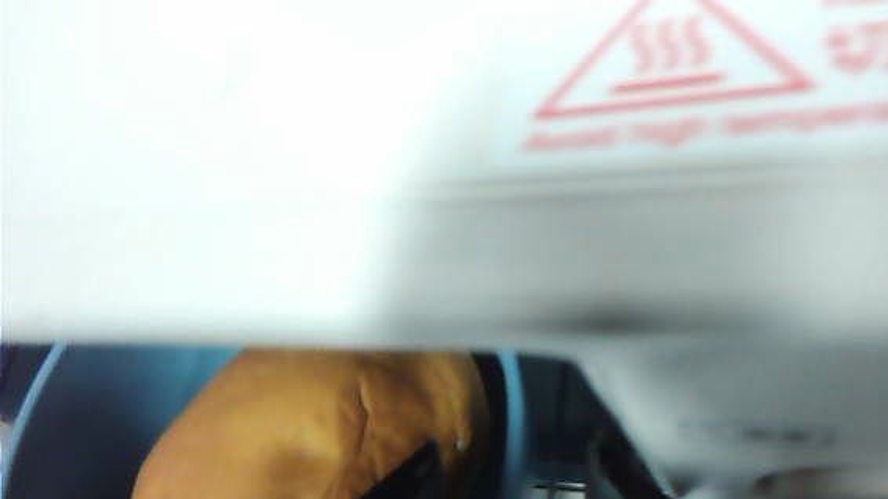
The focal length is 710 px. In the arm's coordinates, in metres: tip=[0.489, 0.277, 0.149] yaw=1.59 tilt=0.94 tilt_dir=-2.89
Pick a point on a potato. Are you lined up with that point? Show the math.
Potato: at (300, 469)
Going straight down, the gripper lands at: (514, 460)
Offset right in the image ~ -0.036 m
Offset up in the image ~ -0.002 m
Image right, in the arm's axes = (cos(yaw), sin(yaw)) = (cos(1.59), sin(1.59)) = (-0.019, 1.000)
Image up, in the arm's axes = (-sin(yaw), cos(yaw)) = (-1.000, -0.019)
Move = offset right * image right + offset up * image up = -0.036 * (-0.019, 1.000) + (-0.002) * (-1.000, -0.019) = (0.003, -0.036) m
New position = tip + move = (0.489, 0.277) + (0.003, -0.036) = (0.492, 0.241) m
Length of the move = sqrt(0.003**2 + (-0.036)**2) = 0.036 m
Lined up (within 0.02 m)? 0.036 >= 0.02, so no
